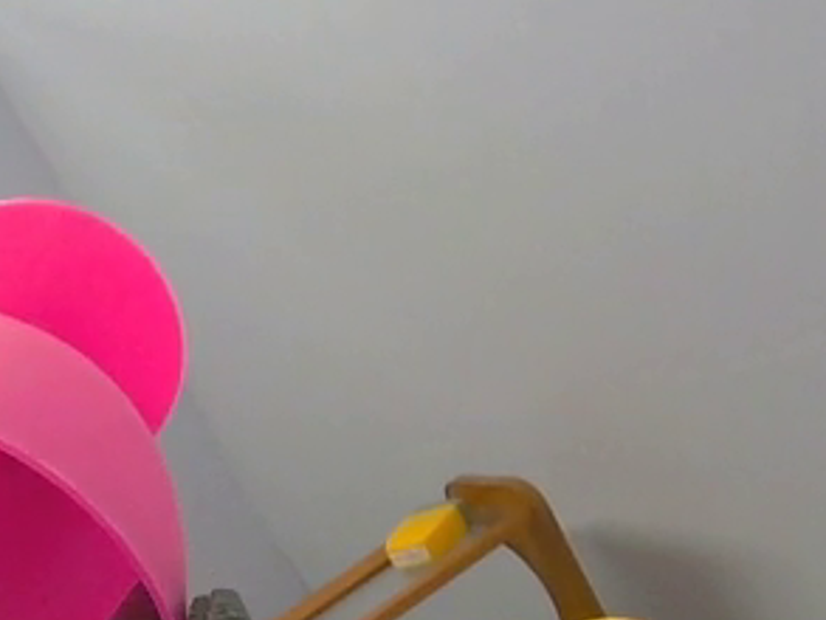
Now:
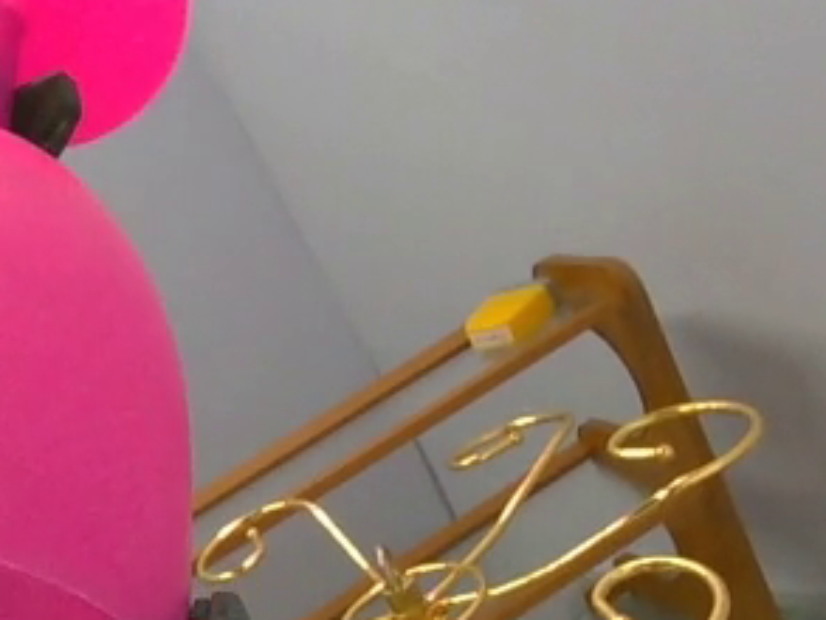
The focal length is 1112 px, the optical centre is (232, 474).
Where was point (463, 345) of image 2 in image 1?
[385, 563]
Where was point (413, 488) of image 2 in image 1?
out of view
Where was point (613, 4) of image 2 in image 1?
[498, 253]
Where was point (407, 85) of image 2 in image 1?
[319, 324]
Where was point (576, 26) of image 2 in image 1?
[467, 272]
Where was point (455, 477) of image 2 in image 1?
out of view
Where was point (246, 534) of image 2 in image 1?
out of view
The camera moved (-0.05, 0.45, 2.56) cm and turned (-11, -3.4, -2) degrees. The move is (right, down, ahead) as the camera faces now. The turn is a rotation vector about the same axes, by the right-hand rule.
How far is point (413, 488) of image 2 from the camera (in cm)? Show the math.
Same point in image 1: out of view, so can't triangulate
Depth by eye: about 108.0 cm
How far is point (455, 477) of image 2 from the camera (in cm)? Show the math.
Same point in image 1: out of view, so can't triangulate
Depth by eye: about 106.6 cm
